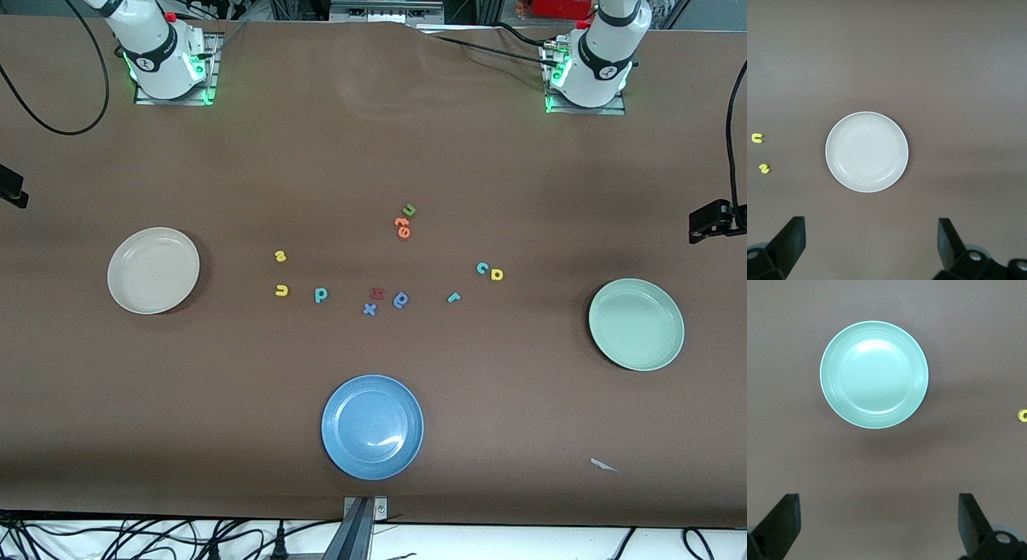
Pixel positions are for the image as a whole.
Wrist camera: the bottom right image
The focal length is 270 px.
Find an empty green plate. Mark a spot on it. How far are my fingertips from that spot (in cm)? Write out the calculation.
Where the fingertips would meet: at (880, 499), depth ≈ 16.4 cm
Empty green plate: at (875, 376), depth ≈ 50.8 cm
Ahead = object depth - fingertip depth = 50.8 - 16.4 = 34.4 cm
Right of the fingertips ≈ -3.1 cm
Down from the fingertips ≈ -10.3 cm
Straight-line distance = √(ahead² + right² + down²) = √(34.4² + (-3.1)² + (-10.3)²) = 36.0 cm
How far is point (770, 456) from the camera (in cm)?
55.1
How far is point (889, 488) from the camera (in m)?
0.56
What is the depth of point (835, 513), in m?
0.57
